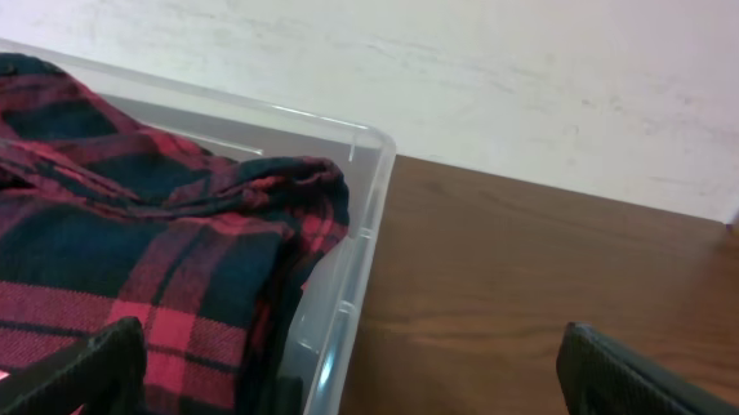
Locate the white wall and estimate the distance from the camera (m).
459,59, 0.56 m

Point to a plaid shirt.
98,228

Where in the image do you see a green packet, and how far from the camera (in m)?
No green packet in view

